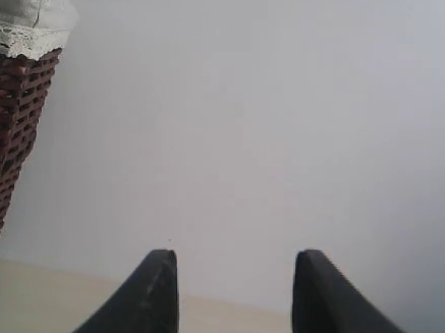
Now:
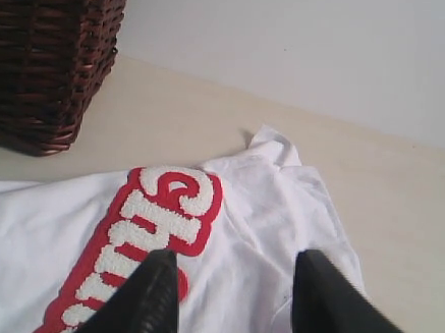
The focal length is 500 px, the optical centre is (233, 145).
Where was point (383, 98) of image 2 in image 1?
[265, 277]
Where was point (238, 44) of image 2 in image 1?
[123, 238]
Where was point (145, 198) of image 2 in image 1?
out of view
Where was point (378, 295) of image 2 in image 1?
out of view
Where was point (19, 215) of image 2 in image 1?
out of view
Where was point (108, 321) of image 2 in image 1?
on the gripper
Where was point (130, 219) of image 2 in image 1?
out of view
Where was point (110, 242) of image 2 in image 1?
out of view
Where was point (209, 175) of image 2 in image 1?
out of view
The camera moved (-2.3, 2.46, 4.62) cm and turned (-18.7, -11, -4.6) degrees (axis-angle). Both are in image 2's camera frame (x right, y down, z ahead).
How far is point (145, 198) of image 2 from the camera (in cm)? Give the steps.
Same point in image 1: out of view, so can't triangulate
Depth by eye ≈ 45.0 cm
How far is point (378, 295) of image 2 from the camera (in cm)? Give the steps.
Same point in image 1: out of view, so can't triangulate
Depth by eye ≈ 46.5 cm
